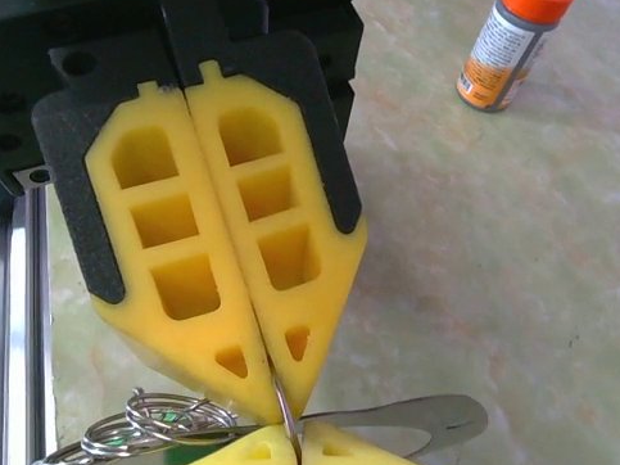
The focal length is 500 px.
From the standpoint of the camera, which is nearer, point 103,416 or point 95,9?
point 95,9

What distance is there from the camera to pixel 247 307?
8.8 centimetres

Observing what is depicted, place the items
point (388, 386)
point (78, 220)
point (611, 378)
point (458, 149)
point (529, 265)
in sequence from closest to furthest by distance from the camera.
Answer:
1. point (78, 220)
2. point (388, 386)
3. point (611, 378)
4. point (529, 265)
5. point (458, 149)

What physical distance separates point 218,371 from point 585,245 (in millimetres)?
386

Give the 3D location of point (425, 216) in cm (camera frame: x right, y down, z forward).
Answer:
(8.8, -1.2, 38.8)

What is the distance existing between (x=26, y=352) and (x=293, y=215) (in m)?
0.266

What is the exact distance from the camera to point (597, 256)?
1.282 feet

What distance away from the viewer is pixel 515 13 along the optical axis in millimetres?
394

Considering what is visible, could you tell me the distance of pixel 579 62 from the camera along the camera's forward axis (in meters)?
0.536

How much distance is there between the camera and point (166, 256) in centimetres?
8.6

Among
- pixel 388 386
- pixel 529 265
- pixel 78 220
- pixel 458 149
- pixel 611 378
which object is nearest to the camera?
pixel 78 220

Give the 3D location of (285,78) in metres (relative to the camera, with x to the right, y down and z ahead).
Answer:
(-0.005, -0.029, 0.096)

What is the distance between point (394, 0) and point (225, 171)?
531mm

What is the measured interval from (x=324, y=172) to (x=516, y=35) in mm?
376

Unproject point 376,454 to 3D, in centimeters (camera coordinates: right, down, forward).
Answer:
(1.0, 3.4, 7.6)

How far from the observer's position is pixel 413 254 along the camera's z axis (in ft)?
1.199

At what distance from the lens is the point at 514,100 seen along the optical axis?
48.3 cm

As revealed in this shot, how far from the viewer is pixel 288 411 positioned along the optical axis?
86 millimetres

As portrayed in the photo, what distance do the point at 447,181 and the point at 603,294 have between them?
14.2cm

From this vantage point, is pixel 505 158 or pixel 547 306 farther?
pixel 505 158

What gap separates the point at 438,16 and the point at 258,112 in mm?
519

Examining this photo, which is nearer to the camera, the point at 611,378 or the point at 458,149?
the point at 611,378

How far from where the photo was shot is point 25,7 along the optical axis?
0.088m
